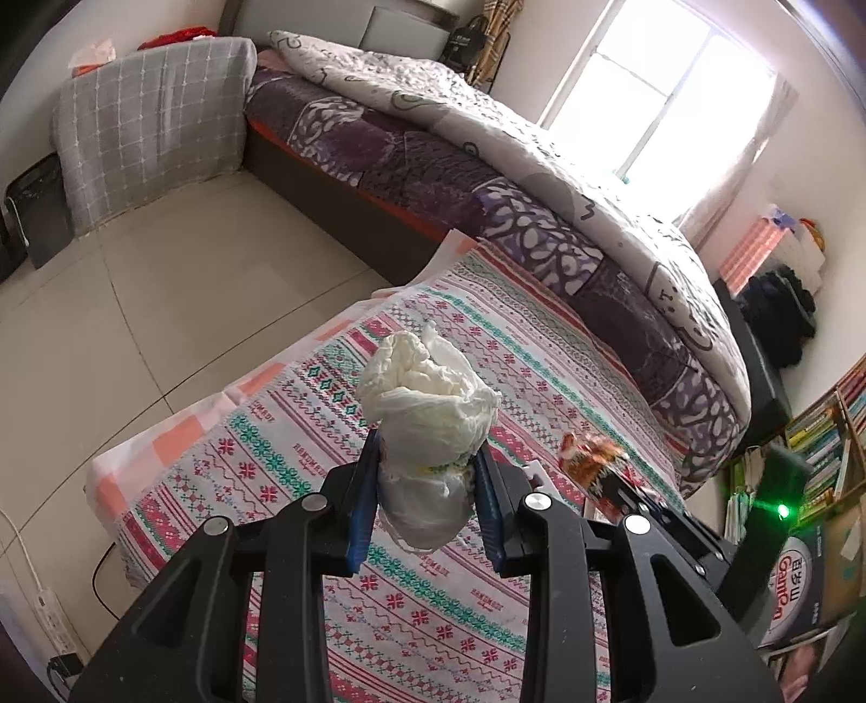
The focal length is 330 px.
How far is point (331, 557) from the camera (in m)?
0.061
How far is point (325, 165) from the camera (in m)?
0.708
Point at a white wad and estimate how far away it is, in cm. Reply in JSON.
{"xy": [428, 400], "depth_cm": 9.0}
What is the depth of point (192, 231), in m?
0.723
